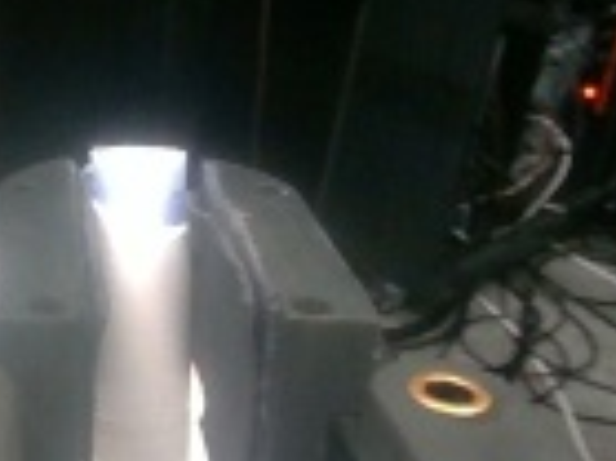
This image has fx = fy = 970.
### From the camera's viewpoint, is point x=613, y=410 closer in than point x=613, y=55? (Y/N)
Y

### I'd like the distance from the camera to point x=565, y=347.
5.8 feet

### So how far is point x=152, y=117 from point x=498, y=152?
2.3 feet

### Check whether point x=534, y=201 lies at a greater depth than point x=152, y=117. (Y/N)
Y

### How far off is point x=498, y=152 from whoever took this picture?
6.1 feet

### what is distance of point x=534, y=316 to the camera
6.0 feet

